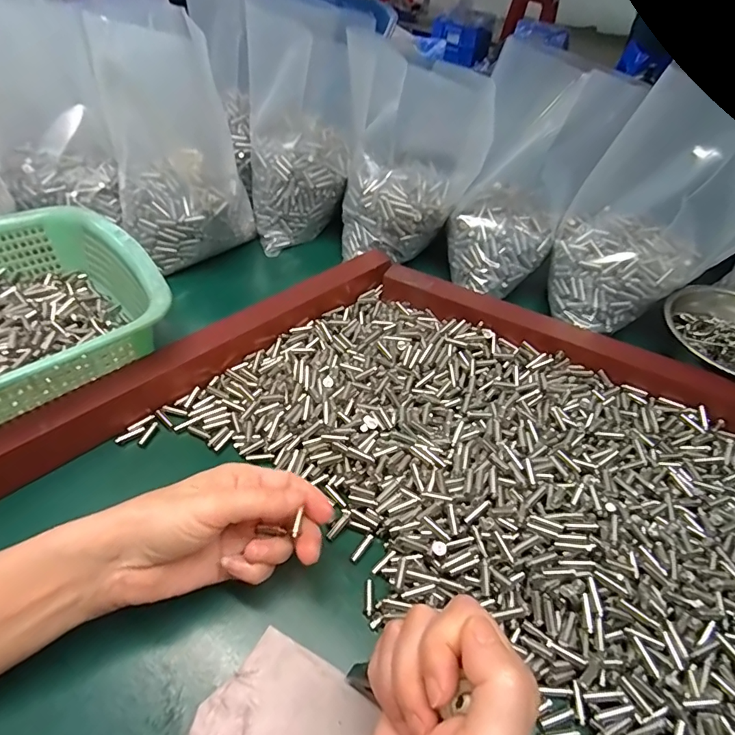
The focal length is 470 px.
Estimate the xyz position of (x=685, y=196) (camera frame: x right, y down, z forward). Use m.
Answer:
(0.262, -0.141, 0.386)

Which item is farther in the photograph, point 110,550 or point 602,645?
point 602,645

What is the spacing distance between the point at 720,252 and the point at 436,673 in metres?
0.46

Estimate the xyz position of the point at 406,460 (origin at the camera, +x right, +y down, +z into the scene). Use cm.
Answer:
(2.8, 6.7, 33.7)

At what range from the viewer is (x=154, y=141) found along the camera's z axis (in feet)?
1.58

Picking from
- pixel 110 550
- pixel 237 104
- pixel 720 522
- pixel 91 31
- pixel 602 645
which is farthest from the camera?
pixel 237 104

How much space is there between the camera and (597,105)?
37.8 cm

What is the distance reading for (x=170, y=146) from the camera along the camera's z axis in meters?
0.50

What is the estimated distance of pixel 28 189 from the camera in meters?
0.45

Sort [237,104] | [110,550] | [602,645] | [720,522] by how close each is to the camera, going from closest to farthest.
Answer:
1. [110,550]
2. [602,645]
3. [720,522]
4. [237,104]

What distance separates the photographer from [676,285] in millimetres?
438

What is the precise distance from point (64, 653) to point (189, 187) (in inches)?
15.56

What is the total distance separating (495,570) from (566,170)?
13.70 inches

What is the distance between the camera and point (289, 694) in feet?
0.83

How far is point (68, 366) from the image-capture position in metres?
0.33

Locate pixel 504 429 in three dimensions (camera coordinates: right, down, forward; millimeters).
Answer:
(108, 49, 371)

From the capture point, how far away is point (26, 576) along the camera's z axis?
0.23 metres

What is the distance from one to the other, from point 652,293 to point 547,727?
36.1 centimetres

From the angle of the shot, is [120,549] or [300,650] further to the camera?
[300,650]

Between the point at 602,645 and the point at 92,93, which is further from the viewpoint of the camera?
the point at 92,93

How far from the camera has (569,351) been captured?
1.392 feet

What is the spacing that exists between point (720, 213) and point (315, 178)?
38.2cm
